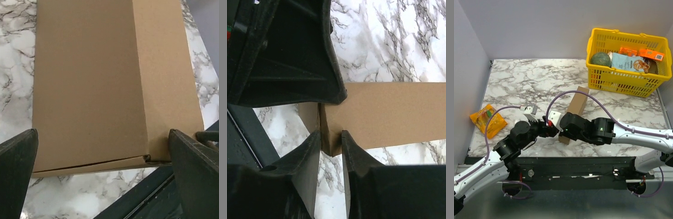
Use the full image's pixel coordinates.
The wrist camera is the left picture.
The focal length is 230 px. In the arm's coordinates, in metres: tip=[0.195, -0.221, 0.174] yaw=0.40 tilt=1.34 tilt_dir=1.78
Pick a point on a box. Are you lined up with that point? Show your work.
Box: pixel (92, 68)
Going straight down, the gripper lands at: (17, 165)
Gap right in the picture ≈ 0.009 m
Gap up in the picture ≈ 0.068 m
Picture right, in the arm's axes = (cos(yaw), sin(yaw)) = (cos(0.40), sin(0.40)) = (0.921, 0.389)
Picture up, in the arm's axes = (-sin(yaw), cos(yaw)) = (-0.389, 0.921)
Move = gap right × picture right + gap up × picture up = 0.009 × (0.921, 0.389) + 0.068 × (-0.389, 0.921) = (-0.018, 0.066) m
Goal = tip + move = (0.195, -0.221) + (-0.018, 0.066) = (0.177, -0.155) m
Length of the move = √((-0.018)² + 0.066²) = 0.068 m
Lined up (within 0.02 m)? 0.068 ≥ 0.02, so no
